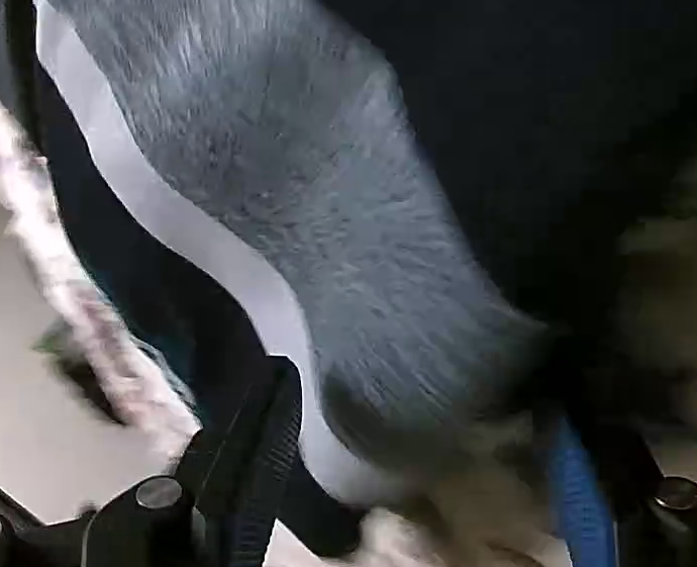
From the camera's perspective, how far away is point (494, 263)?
0.273 feet

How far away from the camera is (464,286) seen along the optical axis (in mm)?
88

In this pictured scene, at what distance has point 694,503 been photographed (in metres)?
0.072

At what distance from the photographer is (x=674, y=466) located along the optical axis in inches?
4.56

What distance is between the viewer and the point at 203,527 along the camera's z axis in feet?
0.259

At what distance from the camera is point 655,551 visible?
0.069 m

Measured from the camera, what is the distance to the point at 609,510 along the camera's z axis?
76 millimetres

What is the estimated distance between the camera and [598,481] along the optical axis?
82 mm
